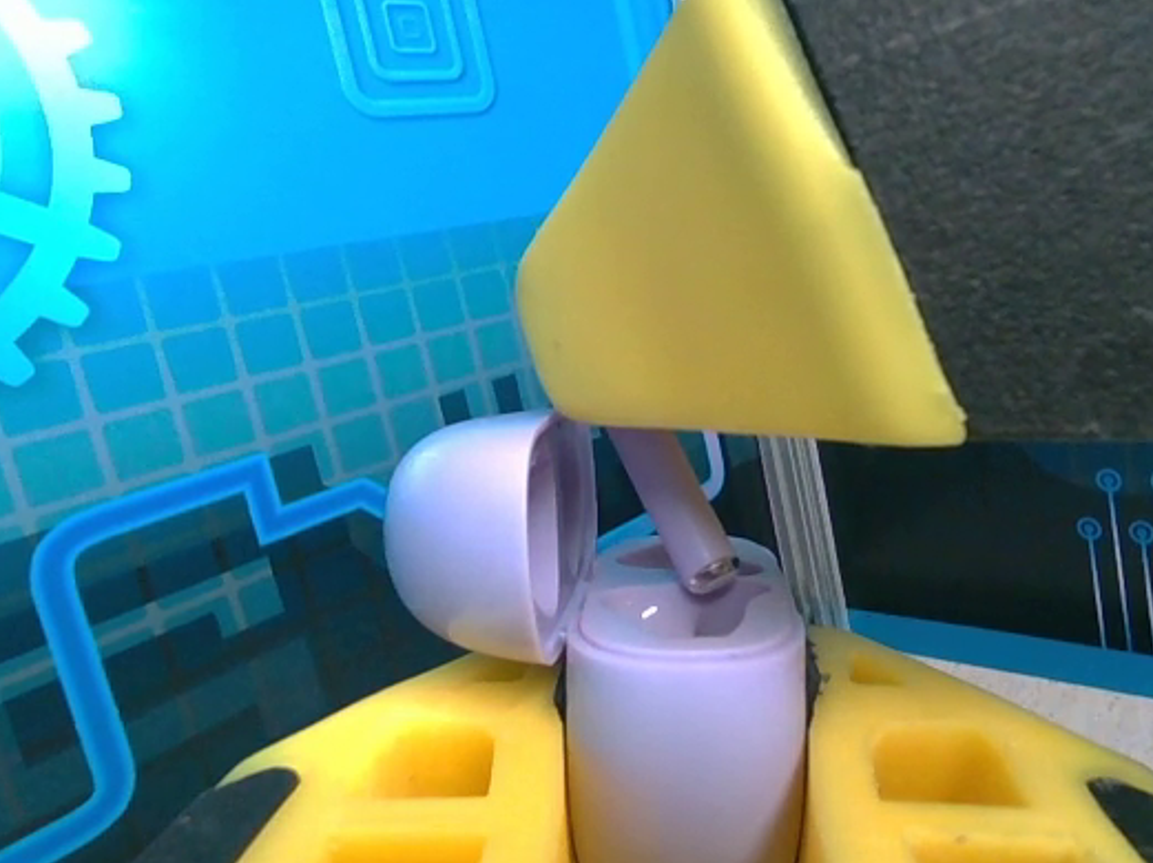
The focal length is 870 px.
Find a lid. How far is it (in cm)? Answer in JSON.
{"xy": [492, 501], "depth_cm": 7.0}
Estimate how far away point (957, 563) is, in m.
0.727
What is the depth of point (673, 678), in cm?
6.8
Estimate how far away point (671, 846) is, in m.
0.060
